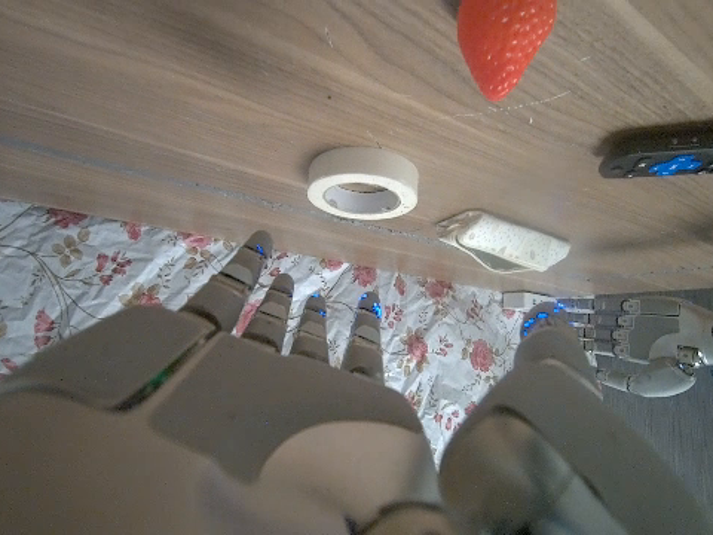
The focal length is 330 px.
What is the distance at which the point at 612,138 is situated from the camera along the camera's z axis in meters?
0.262

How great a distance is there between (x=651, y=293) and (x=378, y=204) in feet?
2.698

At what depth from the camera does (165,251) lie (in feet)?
2.003

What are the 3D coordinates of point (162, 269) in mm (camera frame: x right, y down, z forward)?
(-361, 4, 605)

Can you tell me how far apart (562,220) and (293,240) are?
0.416 metres

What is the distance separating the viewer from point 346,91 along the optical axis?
23.0cm

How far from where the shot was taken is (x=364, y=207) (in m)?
0.383

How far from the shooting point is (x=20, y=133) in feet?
1.022

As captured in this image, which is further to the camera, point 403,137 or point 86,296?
point 86,296

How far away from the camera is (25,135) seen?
0.316 m

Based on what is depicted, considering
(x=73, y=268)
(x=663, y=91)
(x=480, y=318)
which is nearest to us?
(x=663, y=91)

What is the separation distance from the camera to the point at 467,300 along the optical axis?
0.911 m

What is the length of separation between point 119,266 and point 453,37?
0.625 meters

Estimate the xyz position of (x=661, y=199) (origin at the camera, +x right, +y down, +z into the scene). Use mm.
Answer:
(314, -64, 356)

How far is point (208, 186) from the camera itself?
1.318 feet

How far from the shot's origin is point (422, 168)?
323 mm

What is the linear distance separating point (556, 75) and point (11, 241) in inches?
29.57

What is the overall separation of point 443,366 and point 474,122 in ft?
2.174

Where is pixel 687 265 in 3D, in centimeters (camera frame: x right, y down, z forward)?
(55.1, -0.2, 57.5)

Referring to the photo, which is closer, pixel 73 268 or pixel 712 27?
pixel 712 27

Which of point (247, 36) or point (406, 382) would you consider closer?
point (247, 36)

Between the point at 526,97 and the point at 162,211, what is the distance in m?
0.497

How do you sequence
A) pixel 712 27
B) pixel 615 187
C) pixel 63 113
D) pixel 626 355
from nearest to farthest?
pixel 712 27 < pixel 63 113 < pixel 615 187 < pixel 626 355
